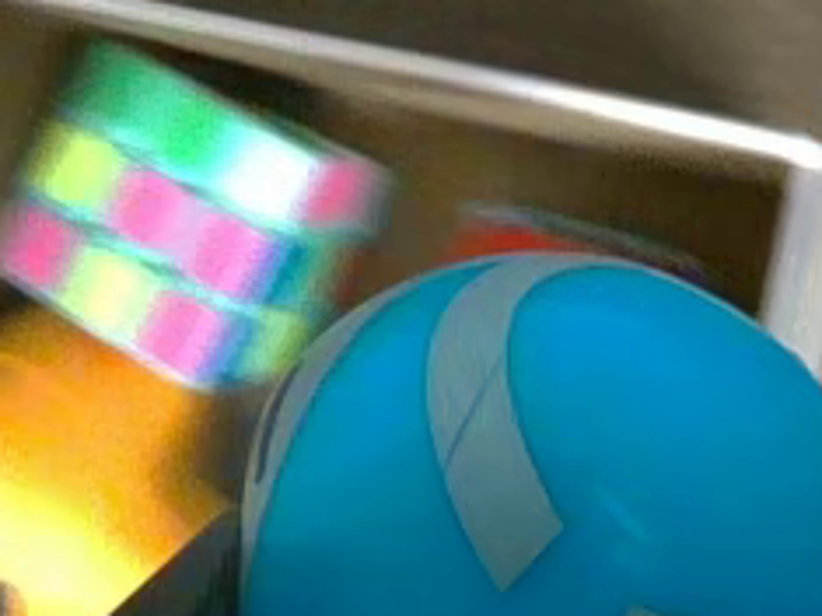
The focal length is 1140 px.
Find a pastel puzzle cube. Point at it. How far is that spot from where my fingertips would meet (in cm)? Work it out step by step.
Where the fingertips would meet: pixel (519, 570), depth: about 9.5 cm
Pastel puzzle cube: pixel (194, 211), depth: about 23.7 cm
Ahead = object depth - fingertip depth = 23.7 - 9.5 = 14.2 cm
Right of the fingertips: about -6.8 cm
Down from the fingertips: about -2.3 cm
Distance = sqrt(ahead^2 + right^2 + down^2) = sqrt(14.2^2 + (-6.8)^2 + (-2.3)^2) = 15.9 cm
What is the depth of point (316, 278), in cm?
26.2
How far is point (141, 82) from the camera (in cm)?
24.2
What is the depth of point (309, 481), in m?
0.084
